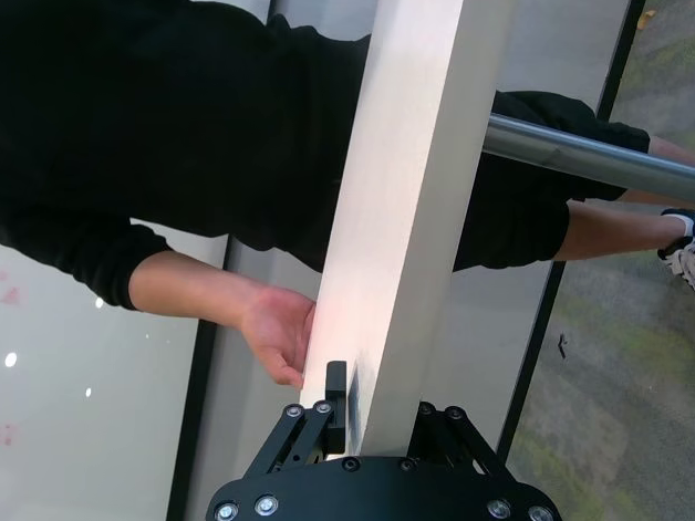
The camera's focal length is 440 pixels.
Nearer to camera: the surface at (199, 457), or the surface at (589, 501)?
The surface at (589, 501).
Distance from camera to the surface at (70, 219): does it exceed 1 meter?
Nope.
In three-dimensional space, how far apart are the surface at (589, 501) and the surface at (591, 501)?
Around 0.009 meters.
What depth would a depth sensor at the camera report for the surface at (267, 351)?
Around 0.489 meters.
